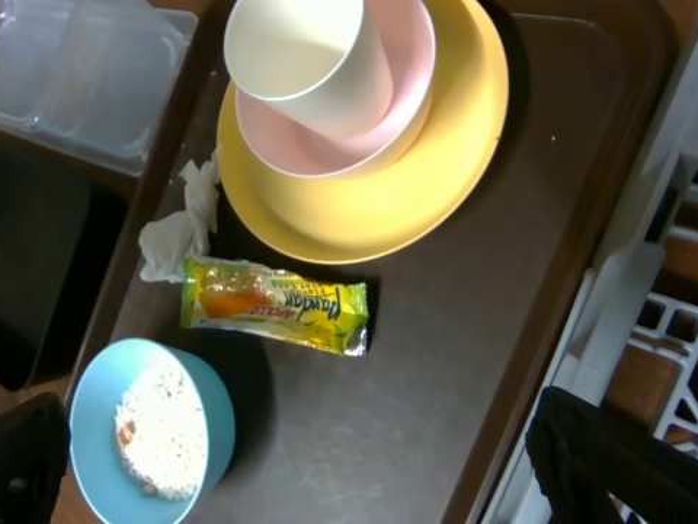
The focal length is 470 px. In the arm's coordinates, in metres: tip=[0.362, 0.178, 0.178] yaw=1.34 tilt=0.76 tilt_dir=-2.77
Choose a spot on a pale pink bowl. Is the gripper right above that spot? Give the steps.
Pale pink bowl: pixel (293, 150)
Spot straight below the gripper: (452, 379)
Error right in the image ≈ -0.082 m
Error up in the image ≈ 0.135 m
Image right, in the arm's axes = (cos(yaw), sin(yaw)) = (cos(1.34), sin(1.34)) = (0.229, 0.973)
Image up, in the arm's axes = (-sin(yaw), cos(yaw)) = (-0.973, 0.229)
Move = error right · image right + error up · image up = -0.082 · (0.229, 0.973) + 0.135 · (-0.973, 0.229) = (-0.150, -0.049) m
New position = tip + move = (0.362, 0.178) + (-0.150, -0.049) = (0.212, 0.129) m
Length of the move = √((-0.150)² + (-0.049)²) = 0.158 m
Lined up (within 0.02 m)? 0.158 ≥ 0.02, so no
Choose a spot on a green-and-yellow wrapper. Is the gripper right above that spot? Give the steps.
Green-and-yellow wrapper: pixel (255, 299)
Spot straight below the gripper: (452, 379)
Error right in the image ≈ -0.121 m
Error up in the image ≈ 0.047 m
Image right, in the arm's axes = (cos(yaw), sin(yaw)) = (cos(1.34), sin(1.34)) = (0.229, 0.973)
Image up, in the arm's axes = (-sin(yaw), cos(yaw)) = (-0.973, 0.229)
Move = error right · image right + error up · image up = -0.121 · (0.229, 0.973) + 0.047 · (-0.973, 0.229) = (-0.073, -0.107) m
New position = tip + move = (0.362, 0.178) + (-0.073, -0.107) = (0.289, 0.071) m
Length of the move = √((-0.073)² + (-0.107)²) = 0.130 m
Lined up (within 0.02 m)? 0.130 ≥ 0.02, so no
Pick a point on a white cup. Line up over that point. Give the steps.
White cup: pixel (303, 45)
Spot straight below the gripper: (452, 379)
Error right in the image ≈ -0.047 m
Error up in the image ≈ 0.161 m
Image right, in the arm's axes = (cos(yaw), sin(yaw)) = (cos(1.34), sin(1.34)) = (0.229, 0.973)
Image up, in the arm's axes = (-sin(yaw), cos(yaw)) = (-0.973, 0.229)
Move = error right · image right + error up · image up = -0.047 · (0.229, 0.973) + 0.161 · (-0.973, 0.229) = (-0.167, -0.009) m
New position = tip + move = (0.362, 0.178) + (-0.167, -0.009) = (0.195, 0.169) m
Length of the move = √((-0.167)² + (-0.009)²) = 0.167 m
Lined up before moving (within 0.02 m)? 0.167 ≥ 0.02, so no
